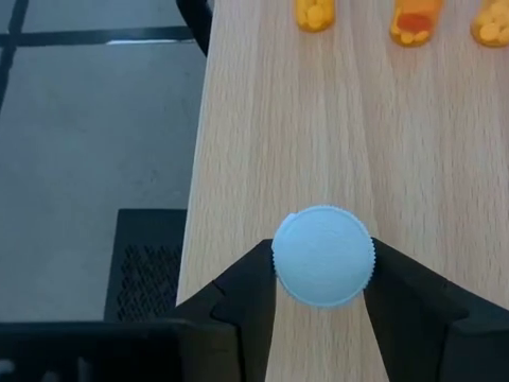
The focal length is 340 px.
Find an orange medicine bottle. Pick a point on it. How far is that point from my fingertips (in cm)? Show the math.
Where the fingertips would meet: at (318, 254), depth ≈ 11.0 cm
Orange medicine bottle: at (416, 36), depth ≈ 16.8 cm
Ahead = object depth - fingertip depth = 16.8 - 11.0 = 5.8 cm
Right of the fingertips ≈ 5.4 cm
Down from the fingertips ≈ -9.7 cm
Distance = √(ahead² + right² + down²) = √(5.8² + 5.4² + (-9.7)²) = 12.5 cm
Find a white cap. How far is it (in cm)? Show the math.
Location: (323, 249)
Edge pixels: (323, 206), (323, 307)
Size in pixels = 307 - 206 = 101 px
Actual size ≈ 2.5 cm
Distance = focal length × actual size / size in pixels = 340 × 2.5 / 101 = 8.4 cm
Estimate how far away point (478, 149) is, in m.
0.157
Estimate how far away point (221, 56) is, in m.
0.186
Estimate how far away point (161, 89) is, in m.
1.328
